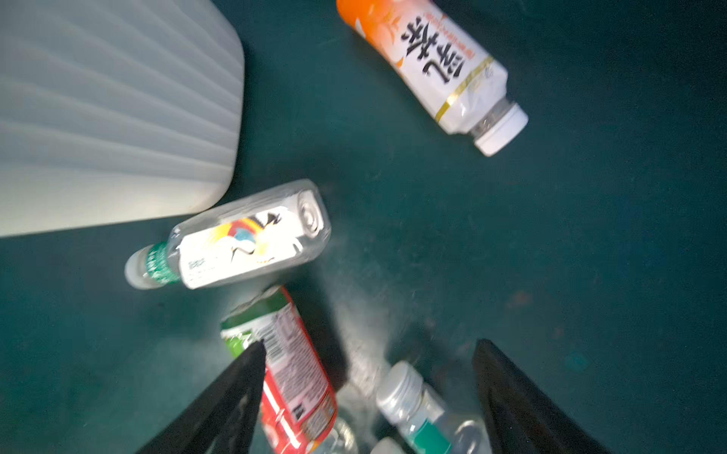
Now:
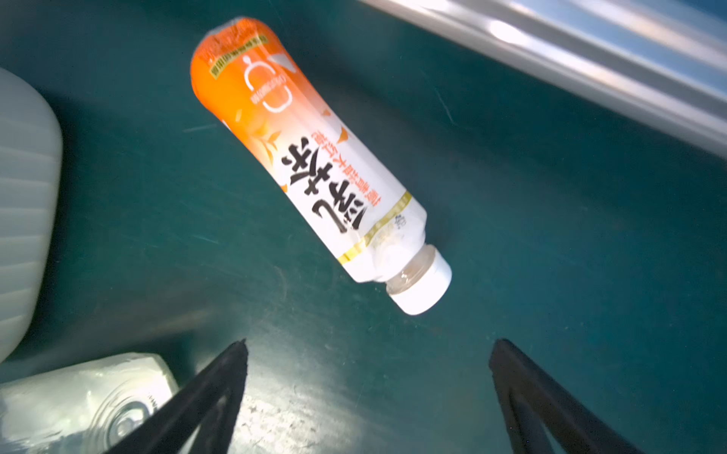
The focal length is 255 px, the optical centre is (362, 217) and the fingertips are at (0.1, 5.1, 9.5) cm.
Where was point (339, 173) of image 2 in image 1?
[444, 38]
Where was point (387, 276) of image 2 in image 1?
[475, 120]
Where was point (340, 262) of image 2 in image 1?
[437, 119]
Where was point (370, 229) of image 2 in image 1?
[466, 76]
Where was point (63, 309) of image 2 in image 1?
[248, 174]
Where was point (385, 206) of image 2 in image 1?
[478, 59]
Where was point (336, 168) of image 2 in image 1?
[442, 35]
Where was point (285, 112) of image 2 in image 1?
[404, 1]
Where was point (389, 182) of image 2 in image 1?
[479, 46]
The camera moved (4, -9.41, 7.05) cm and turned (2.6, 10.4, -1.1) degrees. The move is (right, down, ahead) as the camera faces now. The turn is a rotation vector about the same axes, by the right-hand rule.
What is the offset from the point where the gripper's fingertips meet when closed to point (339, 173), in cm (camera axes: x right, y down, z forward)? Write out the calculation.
Same point in image 1: (444, 38)
Lens distortion: small, but non-square pixels can throw off triangulation
Depth: about 13.6 cm
Right of the camera = (x - centre x) * depth / focal length = (339 - 362) * 13.6 / 255 = -1.2 cm
Down from the camera = (y - centre y) * depth / focal length = (173 - 217) * 13.6 / 255 = -2.3 cm
Offset = (right, down, depth) - fingertips = (-1.2, -2.3, 13.6) - (0.1, 5.1, 9.5) = (-1.3, -7.4, 4.1) cm
Between the fingers? no
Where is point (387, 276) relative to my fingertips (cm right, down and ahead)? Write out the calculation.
Same point in image 1: (475, 120)
Lens distortion: small, but non-square pixels can throw off triangulation
Depth: about 14.9 cm
Right of the camera: about 1.5 cm
Down from the camera: about 3.2 cm
Offset = (right, down, depth) - fingertips = (1.5, 3.2, 14.9) - (0.1, 5.1, 9.5) = (1.4, -1.9, 5.4) cm
Between the fingers? no
